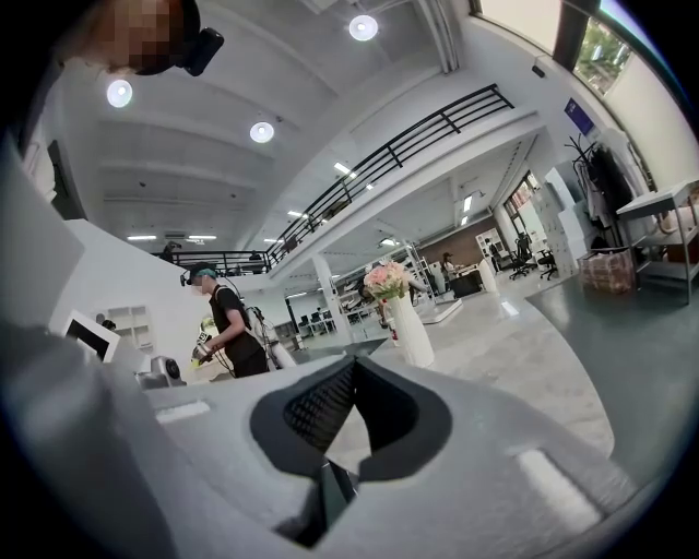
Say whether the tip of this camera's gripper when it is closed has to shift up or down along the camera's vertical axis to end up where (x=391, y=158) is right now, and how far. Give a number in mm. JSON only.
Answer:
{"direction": "up", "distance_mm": 2585}

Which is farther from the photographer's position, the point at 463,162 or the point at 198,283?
the point at 463,162

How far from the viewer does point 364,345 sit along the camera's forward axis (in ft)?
11.56

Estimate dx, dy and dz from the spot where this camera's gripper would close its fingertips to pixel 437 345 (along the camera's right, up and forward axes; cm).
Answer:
(34.6, -22.9, 47.8)

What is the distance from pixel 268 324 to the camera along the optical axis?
1.35 metres

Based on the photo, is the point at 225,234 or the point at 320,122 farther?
the point at 225,234

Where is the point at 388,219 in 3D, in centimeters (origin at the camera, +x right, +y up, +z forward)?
(94.4, 143.0, 413.6)

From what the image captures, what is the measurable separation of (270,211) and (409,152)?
5.34 metres

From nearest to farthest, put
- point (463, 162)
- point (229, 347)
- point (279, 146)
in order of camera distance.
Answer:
point (229, 347)
point (463, 162)
point (279, 146)

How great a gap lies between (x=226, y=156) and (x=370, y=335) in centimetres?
709.7

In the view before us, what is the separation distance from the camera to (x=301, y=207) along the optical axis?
650.8 centimetres

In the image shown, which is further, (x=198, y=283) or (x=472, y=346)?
(x=198, y=283)

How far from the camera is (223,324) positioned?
1.12 metres

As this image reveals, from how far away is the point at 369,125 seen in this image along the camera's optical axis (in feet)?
11.46

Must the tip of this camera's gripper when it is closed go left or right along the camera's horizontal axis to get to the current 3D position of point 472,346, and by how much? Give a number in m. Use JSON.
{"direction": "right", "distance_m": 0.409}

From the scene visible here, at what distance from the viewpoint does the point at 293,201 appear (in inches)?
234.10

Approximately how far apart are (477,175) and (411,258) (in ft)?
9.81

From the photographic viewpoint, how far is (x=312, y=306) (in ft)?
22.52

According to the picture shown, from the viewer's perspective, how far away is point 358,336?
14.758 ft

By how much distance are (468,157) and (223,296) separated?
3.94 metres

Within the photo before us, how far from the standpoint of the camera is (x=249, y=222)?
653.2 cm

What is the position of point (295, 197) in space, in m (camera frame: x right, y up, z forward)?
(-2.154, 2.956, 5.760)

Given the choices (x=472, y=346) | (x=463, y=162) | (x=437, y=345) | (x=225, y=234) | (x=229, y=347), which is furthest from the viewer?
(x=225, y=234)

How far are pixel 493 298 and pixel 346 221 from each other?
11.107 ft

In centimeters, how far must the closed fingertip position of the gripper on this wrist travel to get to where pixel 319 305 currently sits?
706.0

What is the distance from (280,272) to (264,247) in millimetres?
3696

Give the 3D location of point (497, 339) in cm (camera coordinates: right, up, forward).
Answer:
(47.1, -20.9, 41.2)
